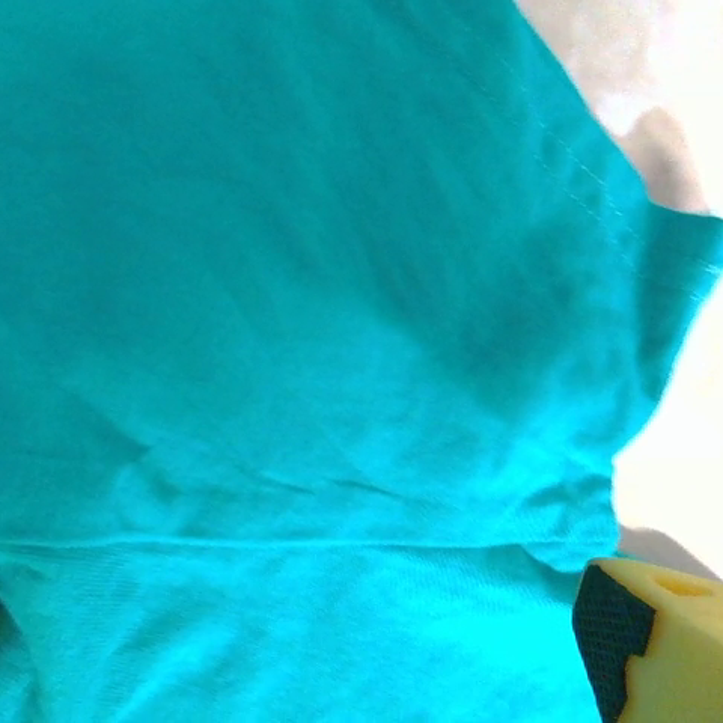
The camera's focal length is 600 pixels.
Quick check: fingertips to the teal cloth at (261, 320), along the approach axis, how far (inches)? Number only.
1.2
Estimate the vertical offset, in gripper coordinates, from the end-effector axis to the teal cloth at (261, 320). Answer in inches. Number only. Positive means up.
1.3
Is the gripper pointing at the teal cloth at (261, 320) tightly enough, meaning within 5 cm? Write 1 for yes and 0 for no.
1
